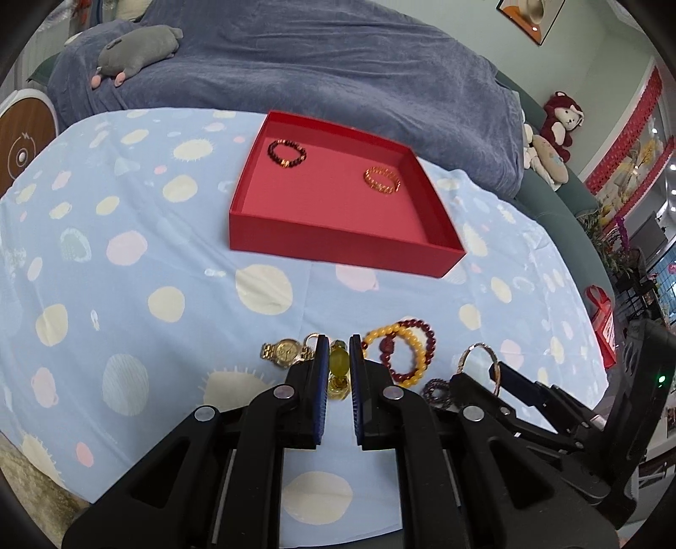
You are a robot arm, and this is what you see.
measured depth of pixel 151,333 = 0.162 metres
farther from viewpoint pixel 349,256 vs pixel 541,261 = Pixel 541,261
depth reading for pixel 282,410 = 0.073 metres
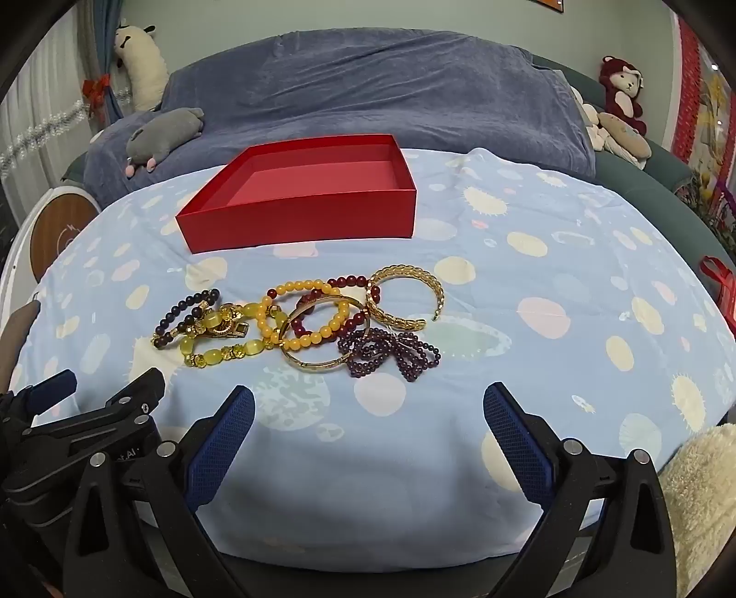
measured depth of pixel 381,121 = 0.849 metres
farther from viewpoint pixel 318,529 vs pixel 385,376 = Pixel 385,376
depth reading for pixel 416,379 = 0.165 metres
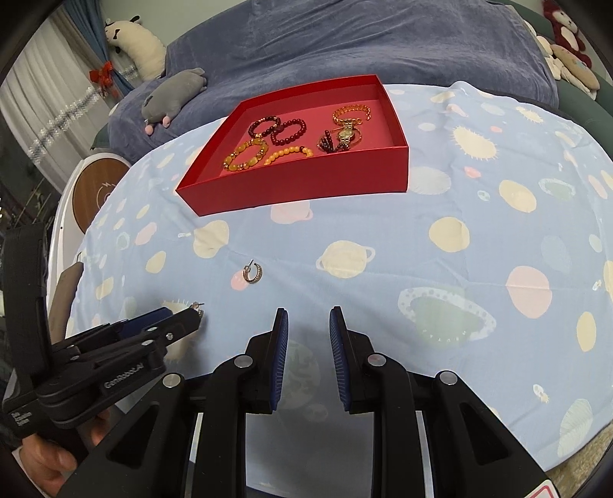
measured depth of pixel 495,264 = 0.141 metres
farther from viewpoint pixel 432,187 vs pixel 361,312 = Pixel 432,187
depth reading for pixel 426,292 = 0.150 metres
